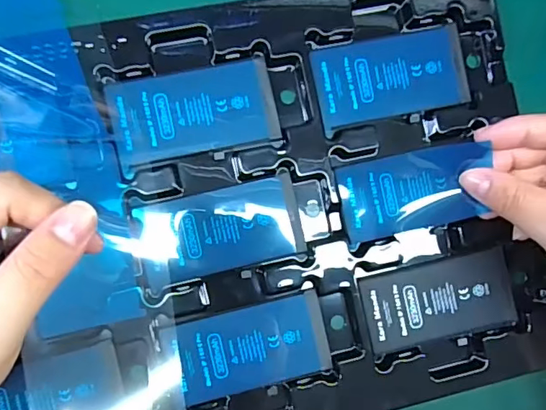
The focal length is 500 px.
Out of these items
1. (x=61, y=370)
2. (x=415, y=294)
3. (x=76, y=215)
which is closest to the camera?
(x=76, y=215)

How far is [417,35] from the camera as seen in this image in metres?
0.28

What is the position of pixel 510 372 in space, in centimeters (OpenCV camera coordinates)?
(12.9, 9.2, 27.1)

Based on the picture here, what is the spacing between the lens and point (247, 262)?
267 mm

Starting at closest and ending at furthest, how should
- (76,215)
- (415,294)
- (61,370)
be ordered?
(76,215) → (61,370) → (415,294)

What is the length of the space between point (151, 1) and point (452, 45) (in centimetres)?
16.4

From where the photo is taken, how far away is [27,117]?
25.1cm

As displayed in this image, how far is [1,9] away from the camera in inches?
9.72

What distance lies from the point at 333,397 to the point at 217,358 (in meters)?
0.06

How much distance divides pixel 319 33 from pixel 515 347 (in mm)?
200

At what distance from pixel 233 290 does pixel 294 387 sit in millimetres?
61

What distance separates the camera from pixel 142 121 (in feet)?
0.86

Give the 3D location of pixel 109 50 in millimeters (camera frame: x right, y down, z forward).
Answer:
(-81, -76, 254)

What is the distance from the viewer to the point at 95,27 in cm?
25.3

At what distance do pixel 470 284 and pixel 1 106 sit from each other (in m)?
0.26

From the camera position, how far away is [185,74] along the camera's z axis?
26.6 centimetres

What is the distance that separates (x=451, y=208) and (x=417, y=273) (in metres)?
0.04

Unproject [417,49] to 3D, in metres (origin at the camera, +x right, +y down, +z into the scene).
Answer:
(0.079, -0.084, 0.284)

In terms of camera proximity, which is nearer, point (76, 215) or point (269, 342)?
point (76, 215)

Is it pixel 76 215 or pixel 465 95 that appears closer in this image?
pixel 76 215

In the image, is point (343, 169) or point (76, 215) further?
point (343, 169)

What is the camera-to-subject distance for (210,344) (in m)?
0.26

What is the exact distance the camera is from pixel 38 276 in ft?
0.57
